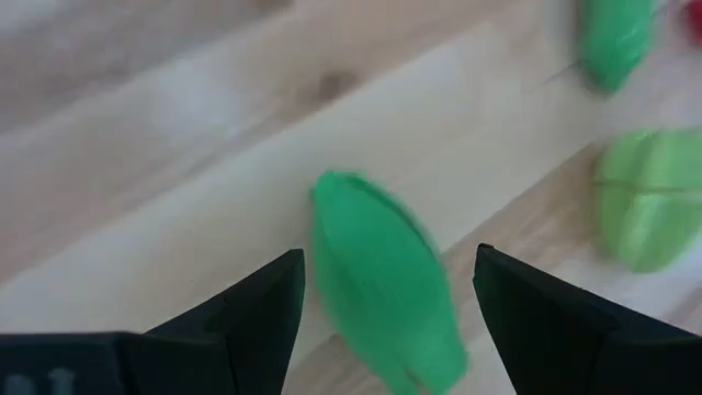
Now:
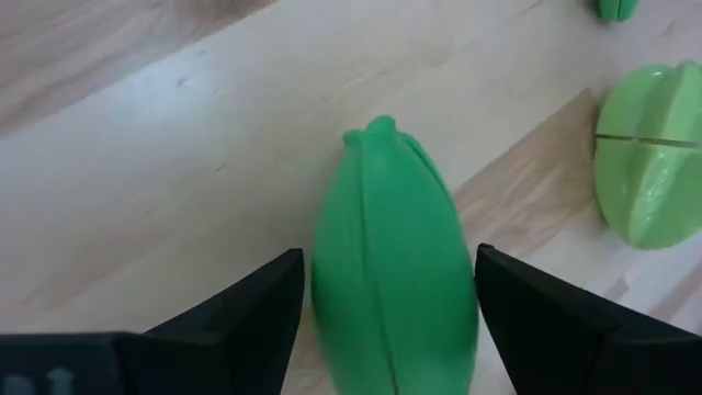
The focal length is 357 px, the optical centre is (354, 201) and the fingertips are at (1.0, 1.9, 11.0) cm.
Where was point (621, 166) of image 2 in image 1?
[616, 206]
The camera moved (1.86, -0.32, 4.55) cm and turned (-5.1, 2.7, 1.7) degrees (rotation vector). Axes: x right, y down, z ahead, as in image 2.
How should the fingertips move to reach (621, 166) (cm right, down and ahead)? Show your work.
Match in image 1: (616, 206)
Lens distortion: small
With the camera's turn undone = (616, 206) rotated by (5.1, -2.7, -1.7) degrees = (591, 167)
Parallax in x = 591 - 621 = -30 px
Pixels from centre = 591 - 354 = 237 px
Depth = (focal length · move right - pixels from centre · move ahead) / parallax = (357 · 1.86 - 237 · 4.55) / (-30) = (664.02 - 1078.35) / (-30) = -414.33 / (-30) = 13.8 cm
Right of the camera = (x - centre x) · depth / focal length = (621 - 354) · 13.8 / 357 = 10.3 cm
Down from the camera = (y - centre y) · depth / focal length = (166 - 201) · 13.8 / 357 = -1.4 cm
Offset = (right, down, depth) - fingertips = (10.3, -1.4, 13.8) - (1.0, 1.9, 11.0) = (9.3, -3.3, 2.8) cm
Would the fingertips close on that exact spot? no
